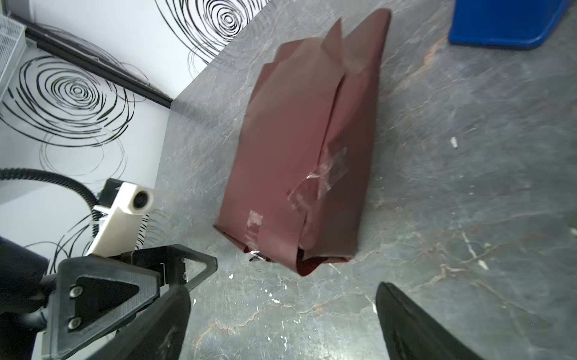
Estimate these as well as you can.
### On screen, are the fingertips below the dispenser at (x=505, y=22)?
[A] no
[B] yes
[B]

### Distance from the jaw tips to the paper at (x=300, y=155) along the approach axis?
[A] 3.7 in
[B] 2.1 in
[A]

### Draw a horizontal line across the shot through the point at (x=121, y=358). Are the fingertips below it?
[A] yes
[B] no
[B]

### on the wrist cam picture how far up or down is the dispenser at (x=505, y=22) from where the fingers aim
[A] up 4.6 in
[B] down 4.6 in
[A]

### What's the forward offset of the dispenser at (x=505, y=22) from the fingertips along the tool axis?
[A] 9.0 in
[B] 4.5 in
[B]

